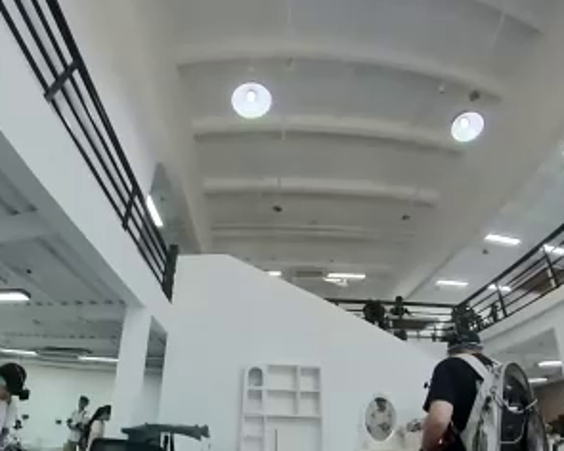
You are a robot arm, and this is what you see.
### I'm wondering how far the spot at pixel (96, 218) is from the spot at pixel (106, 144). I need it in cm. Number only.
96.9

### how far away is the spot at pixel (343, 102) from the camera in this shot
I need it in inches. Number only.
242.1

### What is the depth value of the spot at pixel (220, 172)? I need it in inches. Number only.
289.6

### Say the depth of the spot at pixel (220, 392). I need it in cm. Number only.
336.0

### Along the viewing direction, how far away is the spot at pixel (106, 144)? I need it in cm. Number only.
272.7

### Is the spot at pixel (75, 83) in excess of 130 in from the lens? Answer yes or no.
No

